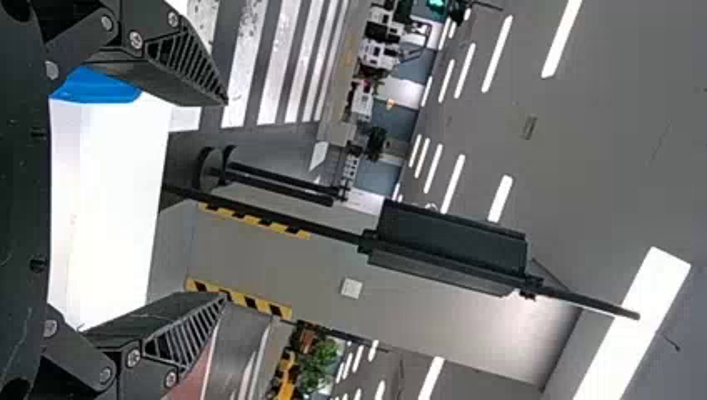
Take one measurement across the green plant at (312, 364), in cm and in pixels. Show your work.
Actual size ≈ 63.8 cm
Edges: (300, 363), (328, 367)
Size in pixels = √((328 − 300)² + (367 − 363)²) = 28 px
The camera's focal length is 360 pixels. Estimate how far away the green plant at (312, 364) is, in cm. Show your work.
Depth = focal length × actual size / size in pixels = 360 × 63.8 / 28 = 820.3 cm
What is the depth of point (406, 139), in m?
12.604
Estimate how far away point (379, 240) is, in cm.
163.0
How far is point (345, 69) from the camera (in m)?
6.872
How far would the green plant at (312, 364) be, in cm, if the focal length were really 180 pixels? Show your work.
Depth = focal length × actual size / size in pixels = 180 × 63.8 / 28 = 410.1 cm
